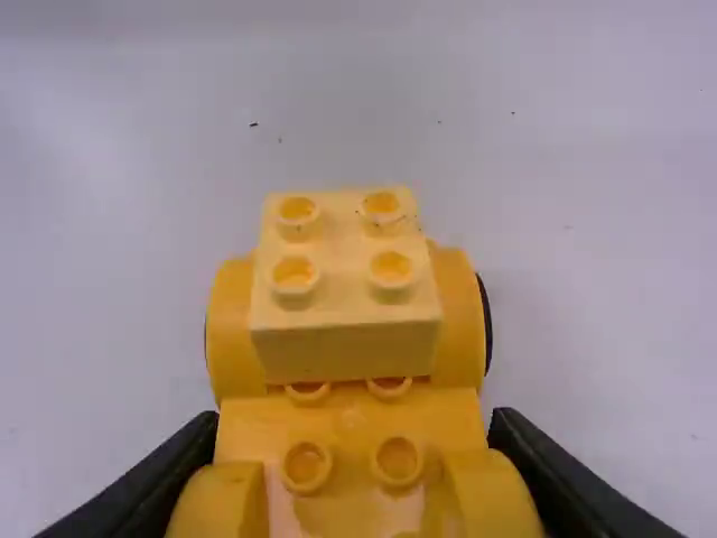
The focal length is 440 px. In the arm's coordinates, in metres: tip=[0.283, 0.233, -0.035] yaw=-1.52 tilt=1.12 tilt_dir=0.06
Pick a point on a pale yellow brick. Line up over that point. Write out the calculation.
Pale yellow brick: at (344, 246)
Going straight down, the gripper lands at: (363, 435)
Gap right in the picture ~ -0.003 m
Gap up in the picture ~ 0.025 m
Picture right, in the arm's axes = (cos(yaw), sin(yaw)) = (cos(-1.52), sin(-1.52)) = (0.051, -0.999)
Picture up, in the arm's axes = (-sin(yaw), cos(yaw)) = (0.999, 0.051)
Move = gap right * picture right + gap up * picture up = -0.003 * (0.051, -0.999) + 0.025 * (0.999, 0.051) = (0.025, 0.004) m
Goal = tip + move = (0.283, 0.233) + (0.025, 0.004) = (0.308, 0.237) m
Distance to move = sqrt(0.025**2 + 0.004**2) = 0.025 m
Lined up before the move (within 0.02 m)? 0.025 >= 0.02, so no
